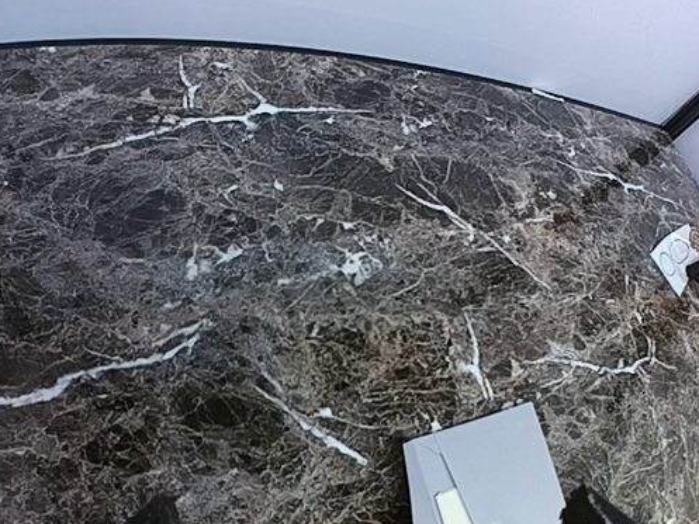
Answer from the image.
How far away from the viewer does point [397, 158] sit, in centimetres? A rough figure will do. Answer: I'd say 43 cm.
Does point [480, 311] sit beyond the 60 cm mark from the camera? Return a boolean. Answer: false
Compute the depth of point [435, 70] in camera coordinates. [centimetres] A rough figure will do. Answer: It's roughly 53 cm from the lens.
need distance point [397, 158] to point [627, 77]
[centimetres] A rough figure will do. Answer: That's roughly 49 cm.
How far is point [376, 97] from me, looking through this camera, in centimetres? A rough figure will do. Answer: It's about 46 cm away.
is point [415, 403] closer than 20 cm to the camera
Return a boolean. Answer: false
